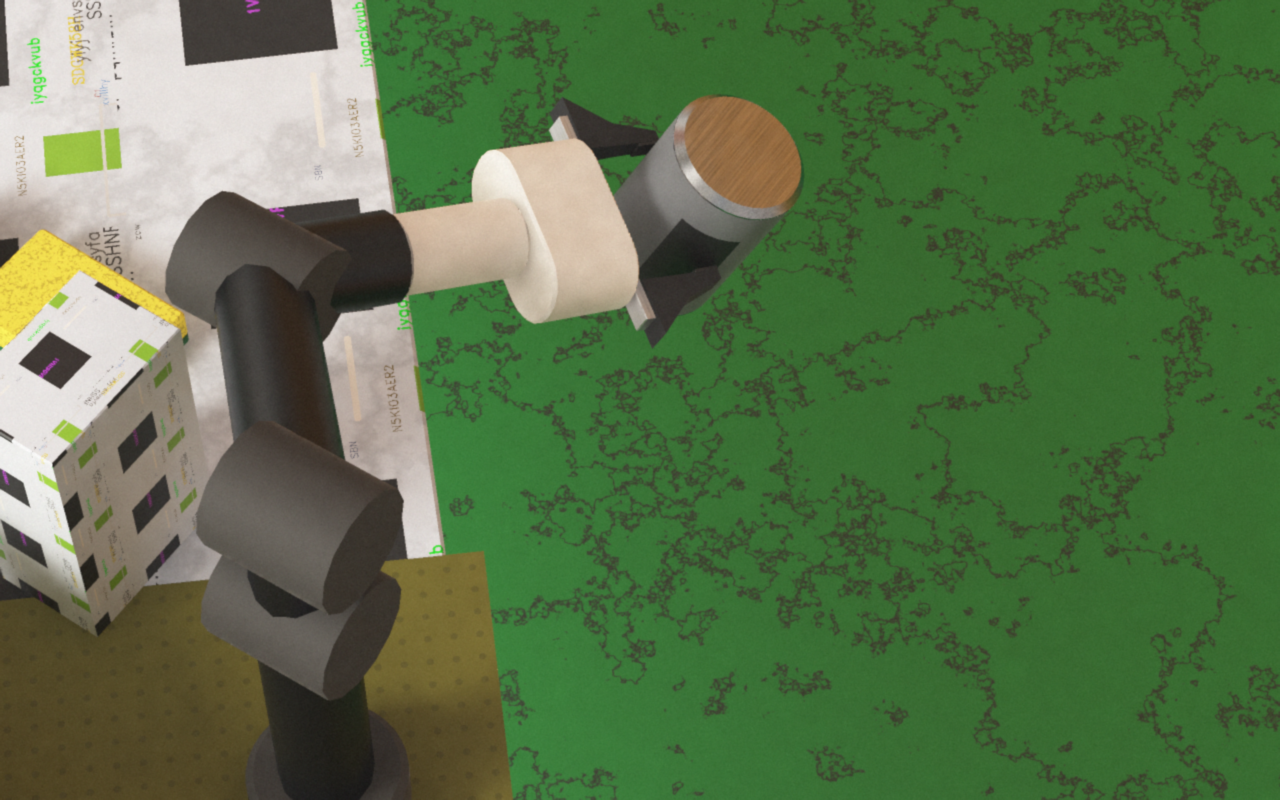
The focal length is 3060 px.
Q1. Range to the box at (95, 452)? Measure in m.
A1. 1.47 meters

Q2. How far away from the viewer does the spot at pixel (193, 445) sit? Measure in m.
A2. 1.56 meters

Q3. how about the can at (710, 189), is it farther than 1 meter from the camera
A3. Yes

Q4. How far away does the spot at pixel (341, 722) sit from the point where this was shot? Measure in m.
A4. 1.41 meters

